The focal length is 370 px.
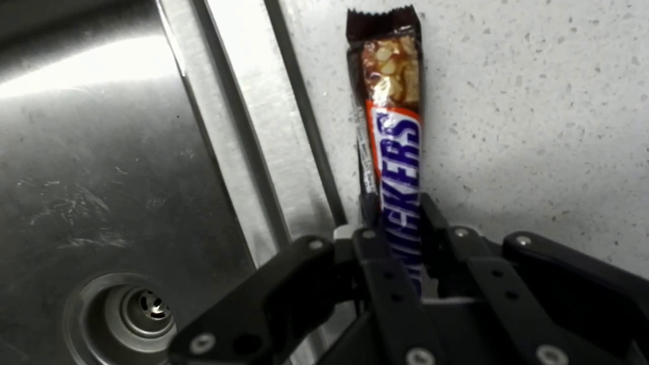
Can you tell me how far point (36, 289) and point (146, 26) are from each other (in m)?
0.255

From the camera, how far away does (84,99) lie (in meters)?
0.300

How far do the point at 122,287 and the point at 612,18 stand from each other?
419 mm

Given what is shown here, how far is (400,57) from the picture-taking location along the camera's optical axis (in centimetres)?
13.6

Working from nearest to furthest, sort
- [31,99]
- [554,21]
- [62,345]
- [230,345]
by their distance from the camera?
[230,345] < [554,21] < [31,99] < [62,345]

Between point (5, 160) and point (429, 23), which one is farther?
point (5, 160)

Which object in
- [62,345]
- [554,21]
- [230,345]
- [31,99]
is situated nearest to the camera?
[230,345]

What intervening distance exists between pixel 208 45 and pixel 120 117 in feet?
0.580

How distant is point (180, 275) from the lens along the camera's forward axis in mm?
329

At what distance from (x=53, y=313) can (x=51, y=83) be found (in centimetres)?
20.7

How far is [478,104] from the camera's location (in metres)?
0.168

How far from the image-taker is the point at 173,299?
1.102 ft

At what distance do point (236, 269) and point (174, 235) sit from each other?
60 mm

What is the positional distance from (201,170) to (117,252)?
0.356ft

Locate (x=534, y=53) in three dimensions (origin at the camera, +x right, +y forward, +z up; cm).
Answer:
(9.1, 16.4, 5.5)

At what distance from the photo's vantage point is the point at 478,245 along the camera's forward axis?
117 millimetres

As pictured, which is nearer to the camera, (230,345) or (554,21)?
(230,345)

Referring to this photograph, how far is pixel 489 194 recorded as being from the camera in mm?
175

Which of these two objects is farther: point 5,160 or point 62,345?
point 62,345

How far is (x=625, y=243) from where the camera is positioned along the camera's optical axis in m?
0.177

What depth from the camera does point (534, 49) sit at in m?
0.163

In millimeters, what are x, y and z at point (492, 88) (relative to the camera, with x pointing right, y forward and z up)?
(74, 167, 40)

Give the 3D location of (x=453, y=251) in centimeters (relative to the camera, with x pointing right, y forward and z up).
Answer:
(3.9, 11.4, -2.3)
